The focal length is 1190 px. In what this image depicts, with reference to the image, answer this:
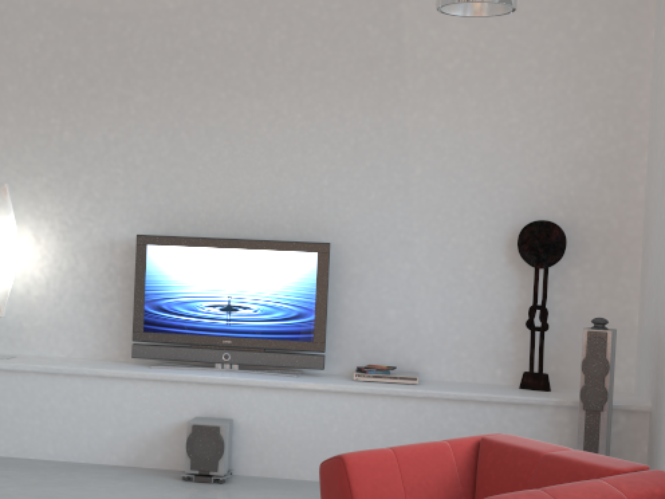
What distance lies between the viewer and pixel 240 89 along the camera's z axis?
8454mm

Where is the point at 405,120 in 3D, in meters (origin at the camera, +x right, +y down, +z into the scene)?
(0.50, -0.89, 8.36)

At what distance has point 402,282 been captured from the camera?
8.36 meters

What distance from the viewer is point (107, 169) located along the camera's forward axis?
28.0 feet

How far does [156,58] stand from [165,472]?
2.95 metres

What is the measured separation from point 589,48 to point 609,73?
0.69 feet

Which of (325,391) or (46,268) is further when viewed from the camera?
(46,268)

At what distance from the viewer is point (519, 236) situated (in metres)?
8.13

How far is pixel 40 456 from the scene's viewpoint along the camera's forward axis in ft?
26.1

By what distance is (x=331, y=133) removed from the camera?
840cm

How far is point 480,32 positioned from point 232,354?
2.79 m

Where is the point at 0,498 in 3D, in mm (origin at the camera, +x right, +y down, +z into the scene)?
(-1916, 1439, 6697)

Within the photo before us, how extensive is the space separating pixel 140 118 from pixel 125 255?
992mm

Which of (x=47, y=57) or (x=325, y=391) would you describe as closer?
(x=325, y=391)

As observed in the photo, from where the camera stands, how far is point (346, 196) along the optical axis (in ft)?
27.5

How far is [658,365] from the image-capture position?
7.43 m

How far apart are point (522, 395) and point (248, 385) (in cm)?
176

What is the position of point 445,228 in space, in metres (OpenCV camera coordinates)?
(0.77, -0.14, 8.34)

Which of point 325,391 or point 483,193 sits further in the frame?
point 483,193

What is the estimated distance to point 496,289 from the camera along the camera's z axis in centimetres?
830

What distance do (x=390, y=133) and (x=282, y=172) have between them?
802 millimetres
